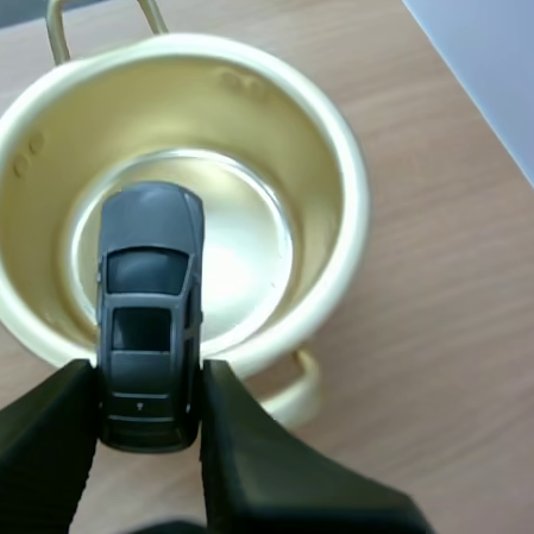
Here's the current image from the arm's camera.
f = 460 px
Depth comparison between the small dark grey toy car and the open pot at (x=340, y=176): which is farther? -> The open pot
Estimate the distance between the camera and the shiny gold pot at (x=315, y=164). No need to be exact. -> 21 centimetres
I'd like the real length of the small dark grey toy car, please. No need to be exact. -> 7 centimetres
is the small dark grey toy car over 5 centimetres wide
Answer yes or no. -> No
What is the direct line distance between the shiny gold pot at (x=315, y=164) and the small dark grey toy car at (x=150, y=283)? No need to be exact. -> 13 centimetres
